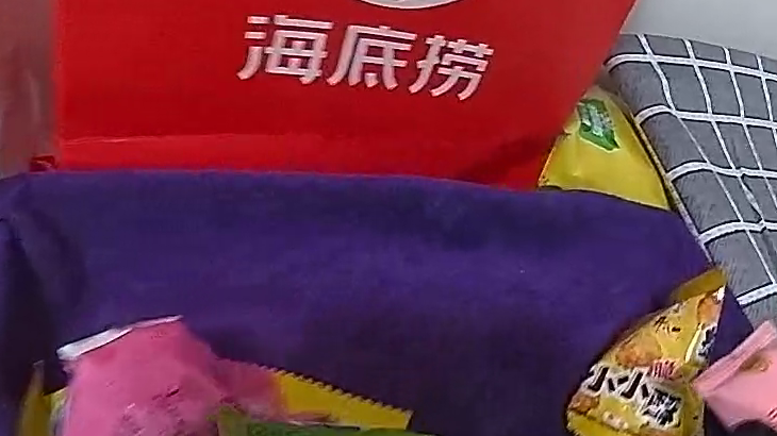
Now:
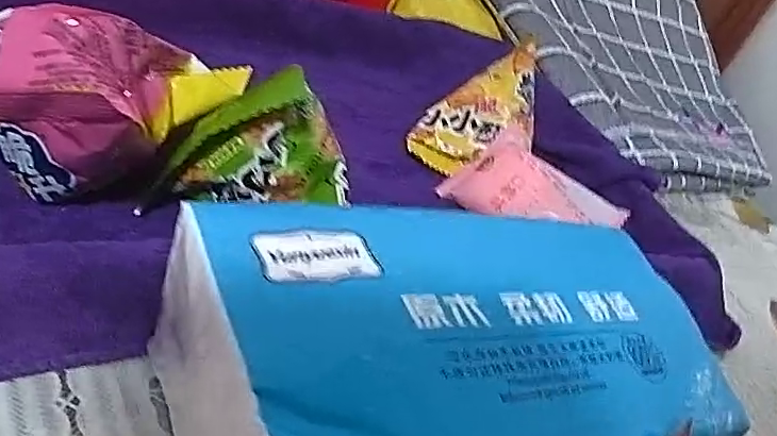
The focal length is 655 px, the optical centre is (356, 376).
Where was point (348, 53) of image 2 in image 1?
[497, 249]
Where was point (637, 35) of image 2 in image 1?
out of view
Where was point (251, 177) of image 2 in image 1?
out of view
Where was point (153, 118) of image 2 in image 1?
out of view
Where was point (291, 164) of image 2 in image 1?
out of view
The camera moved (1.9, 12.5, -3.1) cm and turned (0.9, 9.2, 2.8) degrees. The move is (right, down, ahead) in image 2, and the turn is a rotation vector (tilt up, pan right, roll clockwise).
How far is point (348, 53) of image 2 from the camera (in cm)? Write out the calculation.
Same point in image 1: (497, 249)
Lens distortion: too large to triangulate
Depth by eye ≈ 33.4 cm
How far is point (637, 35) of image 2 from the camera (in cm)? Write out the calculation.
Same point in image 1: out of view, so can't triangulate
Depth by eye ≈ 47.4 cm
